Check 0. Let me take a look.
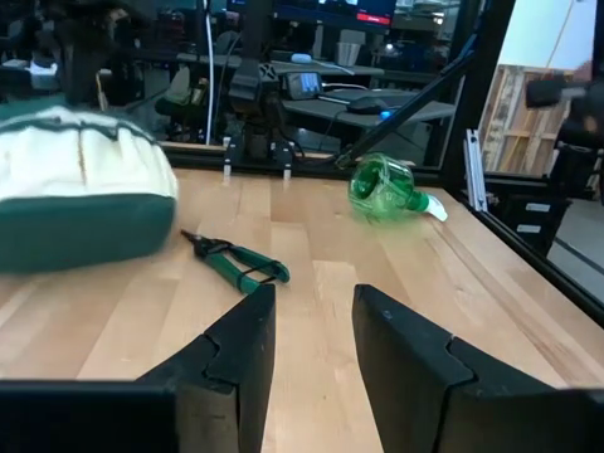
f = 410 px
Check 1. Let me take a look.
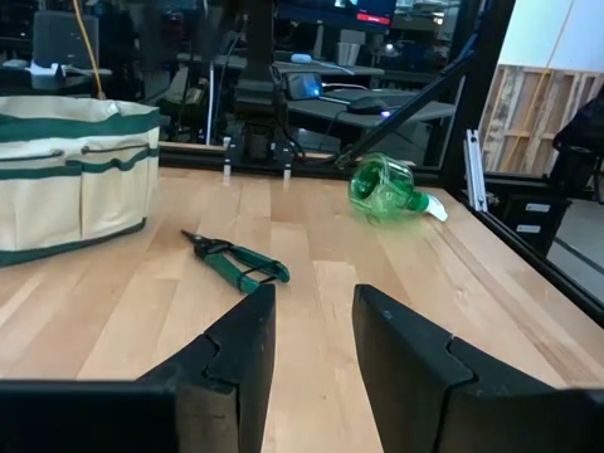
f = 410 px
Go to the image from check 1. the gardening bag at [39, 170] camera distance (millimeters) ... 369
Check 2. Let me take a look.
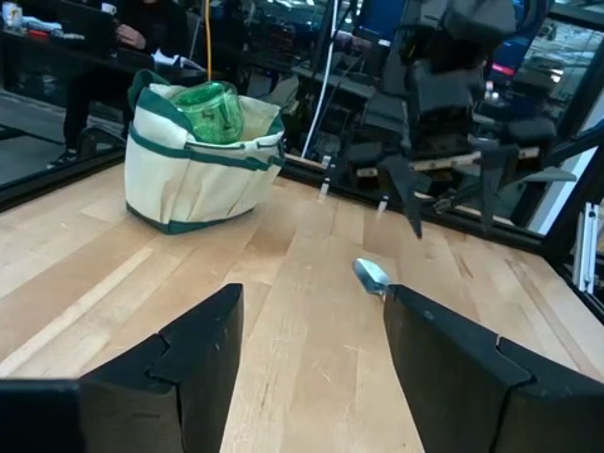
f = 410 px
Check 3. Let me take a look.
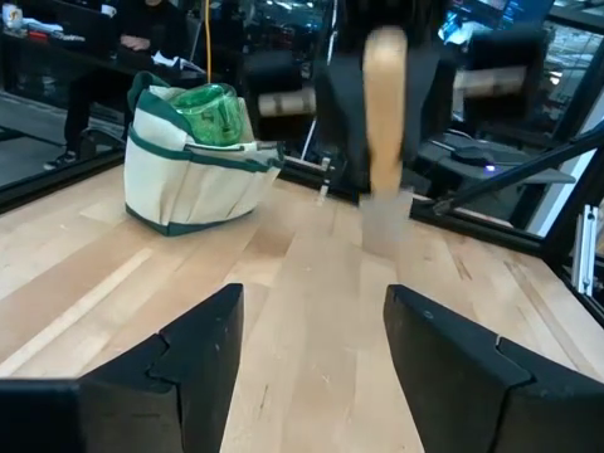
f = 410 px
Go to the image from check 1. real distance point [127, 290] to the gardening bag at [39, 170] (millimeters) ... 141
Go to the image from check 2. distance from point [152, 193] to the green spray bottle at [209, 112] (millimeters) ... 111
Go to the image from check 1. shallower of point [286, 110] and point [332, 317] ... point [332, 317]
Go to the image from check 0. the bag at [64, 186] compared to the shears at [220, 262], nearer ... bag
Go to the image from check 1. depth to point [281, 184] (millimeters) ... 716
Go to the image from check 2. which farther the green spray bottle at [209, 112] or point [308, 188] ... point [308, 188]
